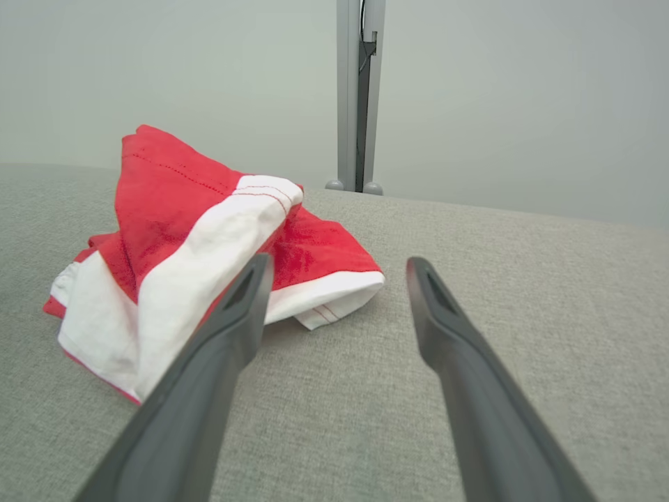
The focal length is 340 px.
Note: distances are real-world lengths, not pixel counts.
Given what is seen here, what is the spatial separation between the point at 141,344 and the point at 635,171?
72.8 centimetres

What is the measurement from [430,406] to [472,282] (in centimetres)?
10.6

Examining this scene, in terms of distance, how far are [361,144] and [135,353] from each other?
0.58m

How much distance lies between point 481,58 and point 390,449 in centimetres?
57.4

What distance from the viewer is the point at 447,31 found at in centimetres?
51.1

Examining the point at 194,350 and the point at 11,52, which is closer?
the point at 194,350

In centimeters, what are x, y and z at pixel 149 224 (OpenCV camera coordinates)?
(-8.5, -1.2, 15.7)

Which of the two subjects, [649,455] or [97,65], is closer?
[649,455]

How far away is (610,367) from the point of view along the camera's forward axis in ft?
0.60

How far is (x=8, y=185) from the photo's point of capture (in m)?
0.40

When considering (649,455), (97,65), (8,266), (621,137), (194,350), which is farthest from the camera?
(97,65)

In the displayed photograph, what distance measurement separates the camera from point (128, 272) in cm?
15.4

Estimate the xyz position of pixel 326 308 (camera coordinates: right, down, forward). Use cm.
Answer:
(-0.5, 3.4, 20.2)

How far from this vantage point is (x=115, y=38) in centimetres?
62.5

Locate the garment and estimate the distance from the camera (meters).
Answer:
(191, 230), 0.158 meters

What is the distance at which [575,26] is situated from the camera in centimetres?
46.5

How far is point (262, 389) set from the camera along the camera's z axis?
173mm

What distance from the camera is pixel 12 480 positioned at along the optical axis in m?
0.14
